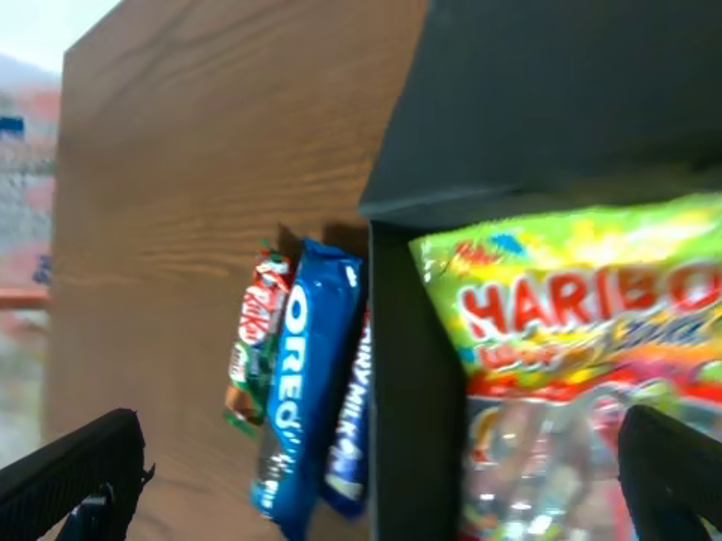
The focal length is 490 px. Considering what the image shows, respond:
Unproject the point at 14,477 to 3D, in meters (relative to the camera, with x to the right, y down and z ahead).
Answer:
(-0.047, 0.028, 0.067)

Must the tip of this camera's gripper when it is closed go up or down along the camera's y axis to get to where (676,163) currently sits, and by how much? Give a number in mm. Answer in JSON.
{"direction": "up", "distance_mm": 66}

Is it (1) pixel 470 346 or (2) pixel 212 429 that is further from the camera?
(2) pixel 212 429

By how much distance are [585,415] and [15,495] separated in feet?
0.642

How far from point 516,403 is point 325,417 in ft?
0.406

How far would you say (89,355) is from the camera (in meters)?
0.595

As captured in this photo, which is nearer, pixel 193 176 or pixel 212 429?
pixel 212 429

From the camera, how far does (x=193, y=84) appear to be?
18.62 inches

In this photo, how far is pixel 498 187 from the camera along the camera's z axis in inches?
6.73

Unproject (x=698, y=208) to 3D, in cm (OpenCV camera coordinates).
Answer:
(12.1, -2.2, 17.0)

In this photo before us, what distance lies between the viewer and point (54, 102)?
94.2 cm

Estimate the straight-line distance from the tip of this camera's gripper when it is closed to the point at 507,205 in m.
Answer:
0.119

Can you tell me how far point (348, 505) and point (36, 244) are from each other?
0.902m

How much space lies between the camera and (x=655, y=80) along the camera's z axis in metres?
0.153

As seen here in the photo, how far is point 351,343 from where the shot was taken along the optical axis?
297 mm

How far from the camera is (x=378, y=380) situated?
8.11 inches

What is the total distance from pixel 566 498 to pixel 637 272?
97mm

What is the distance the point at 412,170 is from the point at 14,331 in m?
0.970

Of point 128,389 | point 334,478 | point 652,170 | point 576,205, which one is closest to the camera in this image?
point 652,170

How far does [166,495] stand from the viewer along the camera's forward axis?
1.501 feet

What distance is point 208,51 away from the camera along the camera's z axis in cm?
45.8

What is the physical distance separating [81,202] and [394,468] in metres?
0.602

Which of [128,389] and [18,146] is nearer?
[128,389]

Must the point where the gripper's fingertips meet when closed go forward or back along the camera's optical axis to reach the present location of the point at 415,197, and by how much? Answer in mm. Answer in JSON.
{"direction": "forward", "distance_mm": 98}

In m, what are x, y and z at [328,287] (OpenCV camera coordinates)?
(-0.019, 0.010, 0.289)

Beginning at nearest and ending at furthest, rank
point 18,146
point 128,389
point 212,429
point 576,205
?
point 576,205 < point 212,429 < point 128,389 < point 18,146

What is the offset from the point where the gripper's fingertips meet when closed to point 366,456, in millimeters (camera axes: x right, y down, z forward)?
(1, 70, 180)
